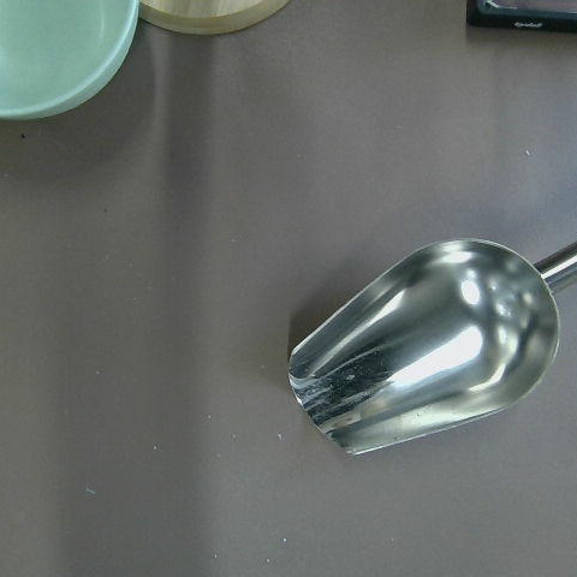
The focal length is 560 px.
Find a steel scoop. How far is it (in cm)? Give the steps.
Pixel: (432, 344)
Endpoints: (452, 240), (509, 404)
Apparent span = √((509 − 452)² + (404 − 240)²) = 174 px
Real span ≈ 9.4 cm
Depth = focal length × real span ÷ apparent span = 560 × 9.4 ÷ 174 = 30.3 cm
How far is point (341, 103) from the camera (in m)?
0.331
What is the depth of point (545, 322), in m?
0.293
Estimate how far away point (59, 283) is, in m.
0.332
